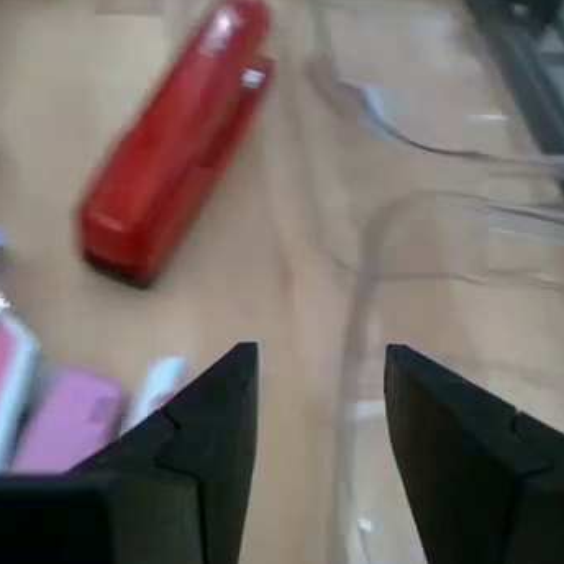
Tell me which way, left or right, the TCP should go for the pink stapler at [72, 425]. left
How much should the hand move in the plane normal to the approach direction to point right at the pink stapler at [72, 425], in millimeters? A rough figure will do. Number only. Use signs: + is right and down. (-86, 65)
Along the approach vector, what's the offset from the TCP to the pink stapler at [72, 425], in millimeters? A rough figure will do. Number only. 69
